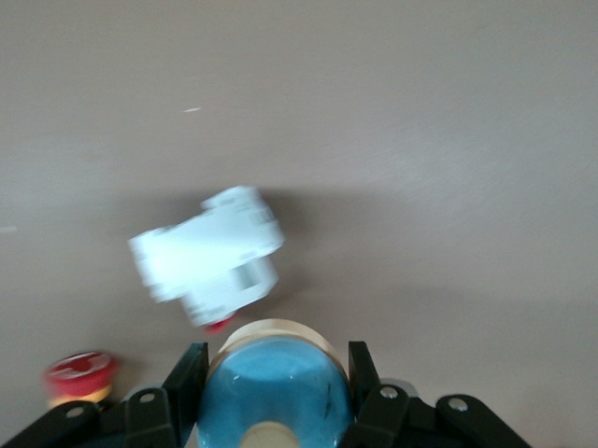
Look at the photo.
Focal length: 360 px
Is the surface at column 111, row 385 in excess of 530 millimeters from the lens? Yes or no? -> No.
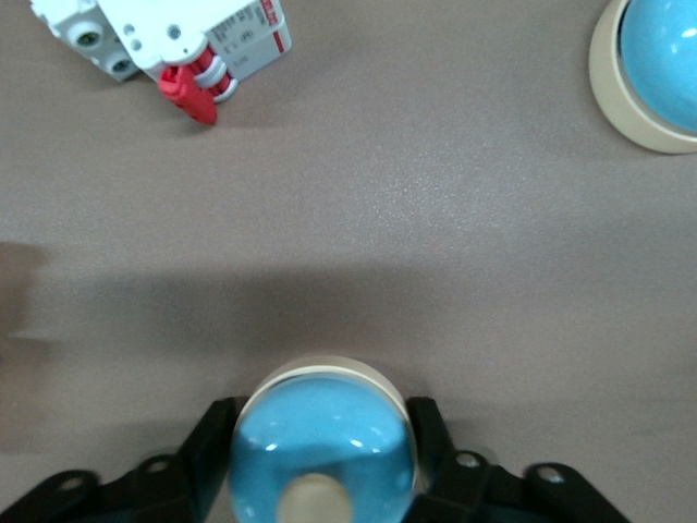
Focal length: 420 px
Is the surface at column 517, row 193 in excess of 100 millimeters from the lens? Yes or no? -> Yes.
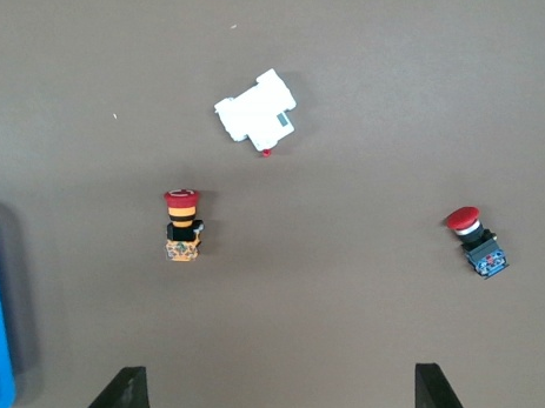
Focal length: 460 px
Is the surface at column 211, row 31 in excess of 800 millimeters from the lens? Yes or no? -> No.
